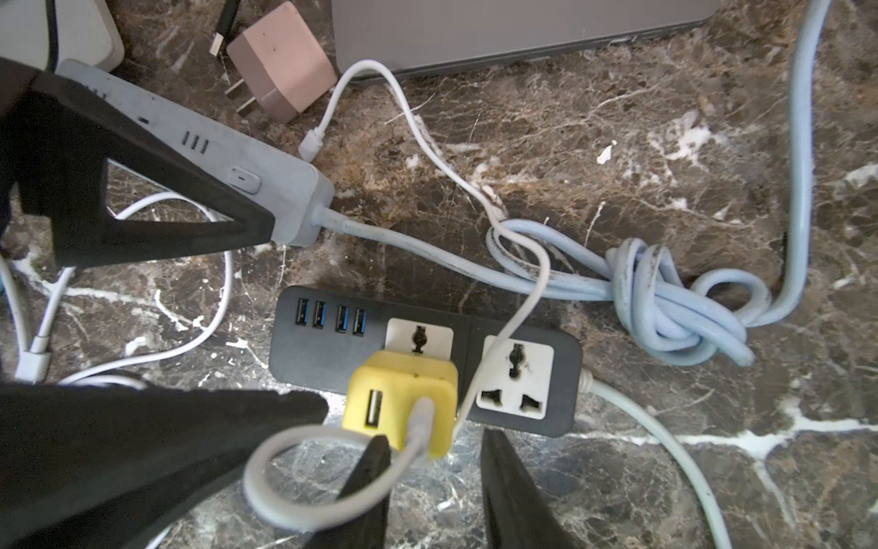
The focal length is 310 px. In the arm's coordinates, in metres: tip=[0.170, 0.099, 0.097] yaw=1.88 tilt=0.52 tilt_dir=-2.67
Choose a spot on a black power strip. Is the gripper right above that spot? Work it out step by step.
Black power strip: pixel (330, 328)
Going straight down, the gripper lands at: (441, 431)
Error right in the image ~ -0.061 m
Error up in the image ~ 0.026 m
Image right, in the arm's axes = (cos(yaw), sin(yaw)) = (cos(1.88), sin(1.88)) = (-0.304, 0.953)
Image up, in the arm's axes = (-sin(yaw), cos(yaw)) = (-0.953, -0.304)
Move = error right * image right + error up * image up = -0.061 * (-0.304, 0.953) + 0.026 * (-0.953, -0.304) = (-0.006, -0.066) m
New position = tip + move = (0.170, 0.099) + (-0.006, -0.066) = (0.164, 0.033) m
Length of the move = sqrt((-0.006)**2 + (-0.066)**2) = 0.066 m
Lined up (within 0.02 m)? 0.066 >= 0.02, so no
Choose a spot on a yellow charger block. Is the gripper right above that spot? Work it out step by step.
Yellow charger block: pixel (394, 378)
Going straight down, the gripper lands at: (441, 431)
Error right in the image ~ -0.017 m
Error up in the image ~ 0.016 m
Image right, in the arm's axes = (cos(yaw), sin(yaw)) = (cos(1.88), sin(1.88)) = (-0.304, 0.953)
Image up, in the arm's axes = (-sin(yaw), cos(yaw)) = (-0.953, -0.304)
Move = error right * image right + error up * image up = -0.017 * (-0.304, 0.953) + 0.016 * (-0.953, -0.304) = (-0.010, -0.021) m
New position = tip + move = (0.170, 0.099) + (-0.010, -0.021) = (0.160, 0.078) m
Length of the move = sqrt((-0.010)**2 + (-0.021)**2) = 0.023 m
Lined up (within 0.02 m)? 0.023 >= 0.02, so no
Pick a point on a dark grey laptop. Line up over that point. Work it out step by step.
Dark grey laptop: pixel (425, 37)
Going straight down, the gripper lands at: (441, 431)
Error right in the image ~ -0.015 m
Error up in the image ~ 0.180 m
Image right, in the arm's axes = (cos(yaw), sin(yaw)) = (cos(1.88), sin(1.88)) = (-0.304, 0.953)
Image up, in the arm's axes = (-sin(yaw), cos(yaw)) = (-0.953, -0.304)
Move = error right * image right + error up * image up = -0.015 * (-0.304, 0.953) + 0.180 * (-0.953, -0.304) = (-0.167, -0.069) m
New position = tip + move = (0.170, 0.099) + (-0.167, -0.069) = (0.003, 0.030) m
Length of the move = sqrt((-0.167)**2 + (-0.069)**2) = 0.181 m
Lined up before the move (within 0.02 m)? 0.181 >= 0.02, so no
